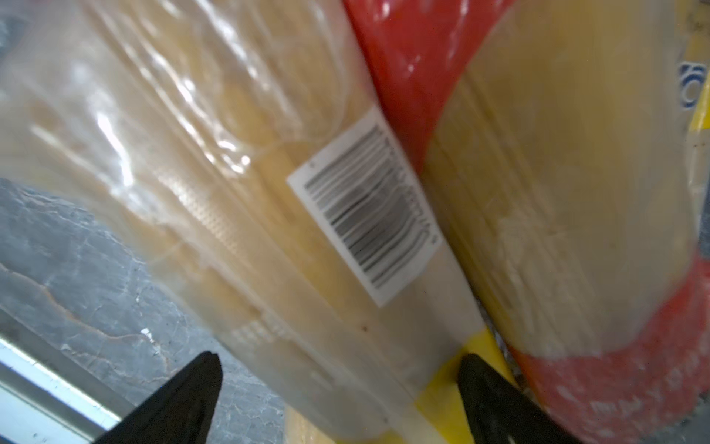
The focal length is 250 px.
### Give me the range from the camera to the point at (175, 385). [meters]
0.074 meters

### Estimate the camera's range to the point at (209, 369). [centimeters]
8.7 centimeters

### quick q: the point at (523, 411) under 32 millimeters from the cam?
No

